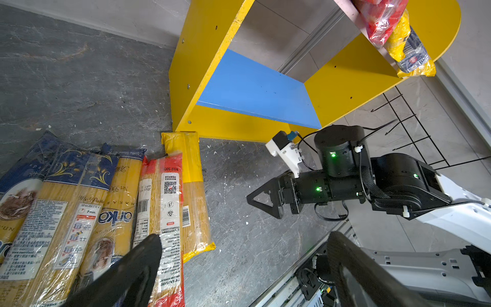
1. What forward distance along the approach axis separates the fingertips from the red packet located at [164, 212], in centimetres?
Approx. 17.9 cm
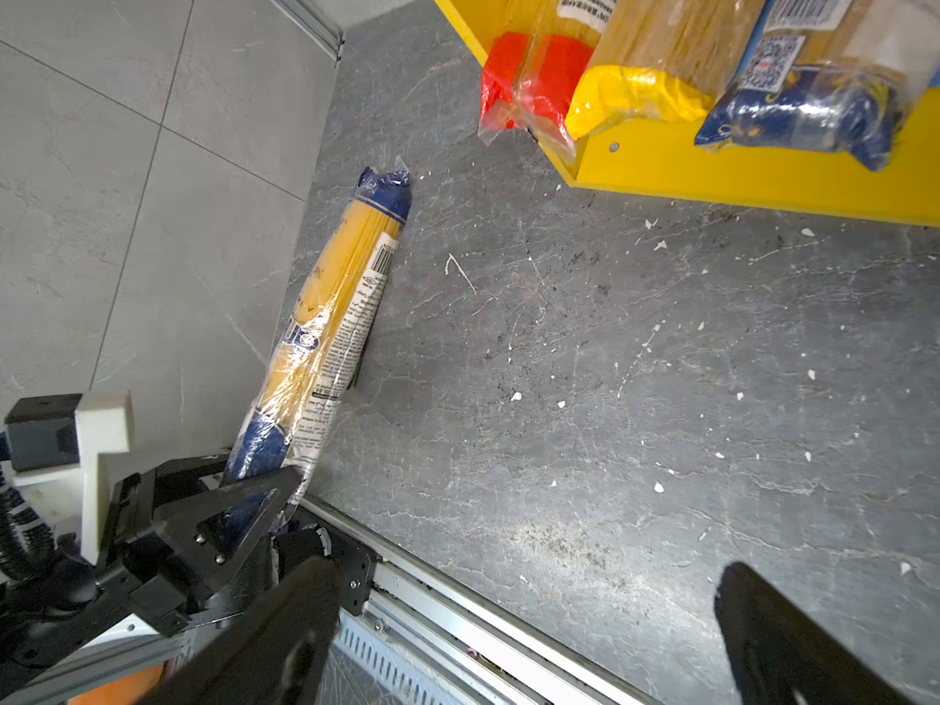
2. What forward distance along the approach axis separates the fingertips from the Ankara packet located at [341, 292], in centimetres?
Approx. 20.4 cm
